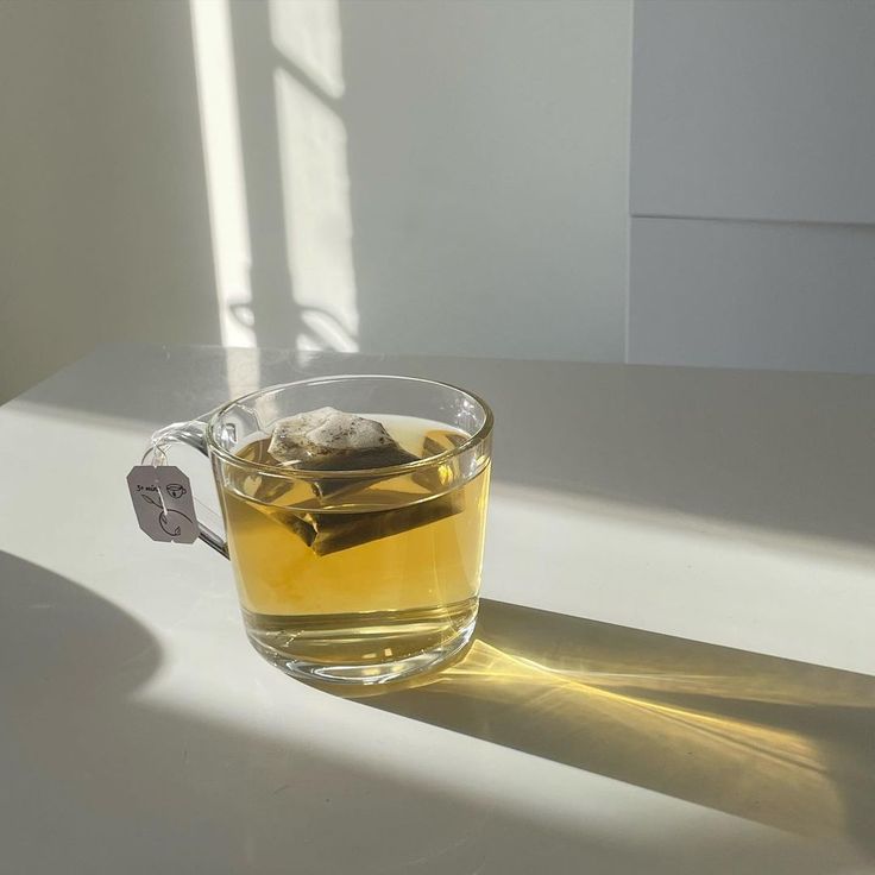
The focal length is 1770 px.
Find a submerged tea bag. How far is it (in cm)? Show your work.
Pixel: (348, 453)
Opposite edges: (272, 432), (425, 524)
Span in the image = √((425 − 272)² + (524 − 432)²) = 179 px
Actual span ≈ 5.5 cm
Distance = focal length × actual span / span in the image = 1770 × 5.5 / 179 = 54.4 cm
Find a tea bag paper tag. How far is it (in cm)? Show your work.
Pixel: (163, 503)
Opposite edges: (142, 465), (186, 542)
Span in the image = √((186 − 142)² + (542 − 465)²) = 89 px
Actual span ≈ 3.0 cm
Distance = focal length × actual span / span in the image = 1770 × 3.0 / 89 = 59.7 cm
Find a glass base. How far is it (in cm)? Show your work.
Pixel: (363, 644)
Opposite edges: (256, 649), (472, 637)
Span in the image = √((472 − 256)² + (649 − 637)²) = 216 px
Actual span ≈ 6.7 cm
Distance = focal length × actual span / span in the image = 1770 × 6.7 / 216 = 54.9 cm
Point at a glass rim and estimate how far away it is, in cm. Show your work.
Pixel: (358, 471)
Opposite edges: (208, 438), (491, 426)
Span in the image = √((491 − 208)² + (438 − 426)²) = 283 px
Actual span ≈ 8.5 cm
Distance = focal length × actual span / span in the image = 1770 × 8.5 / 283 = 53.2 cm
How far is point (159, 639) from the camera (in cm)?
58.7
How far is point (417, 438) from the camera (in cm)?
59.4
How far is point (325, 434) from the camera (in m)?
0.554
